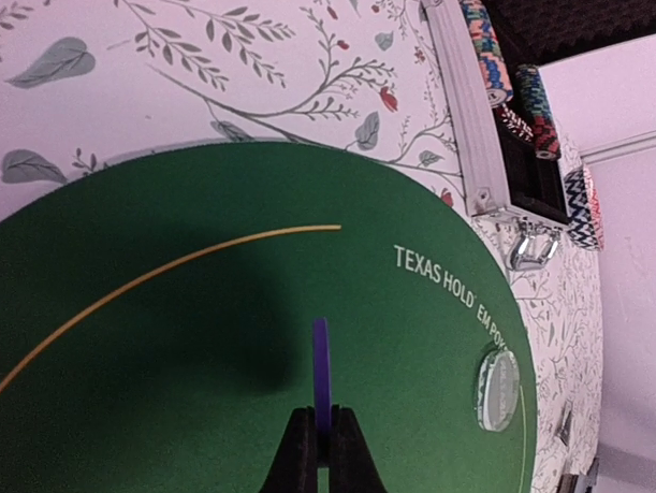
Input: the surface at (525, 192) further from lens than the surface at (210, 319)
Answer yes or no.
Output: Yes.
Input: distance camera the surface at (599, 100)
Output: Roughly 19 inches from the viewpoint.
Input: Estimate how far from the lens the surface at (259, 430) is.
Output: It's roughly 5 inches from the lens.
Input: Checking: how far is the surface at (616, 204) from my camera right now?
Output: Around 26 inches.
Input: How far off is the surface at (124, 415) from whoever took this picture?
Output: 4 inches or so.
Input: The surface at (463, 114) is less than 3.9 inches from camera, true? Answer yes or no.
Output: No.
